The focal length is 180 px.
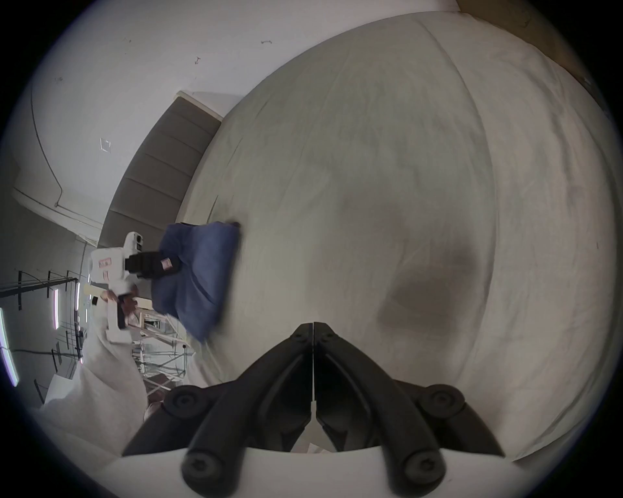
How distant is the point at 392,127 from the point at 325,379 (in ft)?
0.726

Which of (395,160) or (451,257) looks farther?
(395,160)

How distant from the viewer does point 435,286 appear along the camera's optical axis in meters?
0.105

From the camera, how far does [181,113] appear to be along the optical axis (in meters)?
0.677

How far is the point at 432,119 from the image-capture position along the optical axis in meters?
0.128

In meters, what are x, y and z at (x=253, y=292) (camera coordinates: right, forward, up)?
(-0.069, 0.211, -0.052)

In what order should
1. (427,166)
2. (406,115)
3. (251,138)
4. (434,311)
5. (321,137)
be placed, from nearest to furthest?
1. (434,311)
2. (427,166)
3. (406,115)
4. (321,137)
5. (251,138)

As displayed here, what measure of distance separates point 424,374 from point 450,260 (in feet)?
0.262

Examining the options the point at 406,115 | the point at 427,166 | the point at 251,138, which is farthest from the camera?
the point at 251,138

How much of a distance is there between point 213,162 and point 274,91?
31.0 centimetres

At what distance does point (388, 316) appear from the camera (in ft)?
0.390

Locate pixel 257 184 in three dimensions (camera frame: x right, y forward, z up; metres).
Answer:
(-0.086, 0.275, 0.104)

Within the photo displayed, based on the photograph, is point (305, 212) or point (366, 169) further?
point (305, 212)

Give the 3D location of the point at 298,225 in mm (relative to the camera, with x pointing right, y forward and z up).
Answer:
(-14, 195, 26)

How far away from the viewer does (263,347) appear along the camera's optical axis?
0.180 meters

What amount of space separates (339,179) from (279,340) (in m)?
0.175

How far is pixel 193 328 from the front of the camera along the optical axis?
0.785 feet

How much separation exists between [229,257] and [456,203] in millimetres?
275

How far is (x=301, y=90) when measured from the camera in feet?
1.039

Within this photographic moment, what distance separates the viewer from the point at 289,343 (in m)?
0.080

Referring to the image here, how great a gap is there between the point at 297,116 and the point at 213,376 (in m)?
0.470

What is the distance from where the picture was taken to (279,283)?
18.9 cm

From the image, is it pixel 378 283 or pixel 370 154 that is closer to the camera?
pixel 378 283
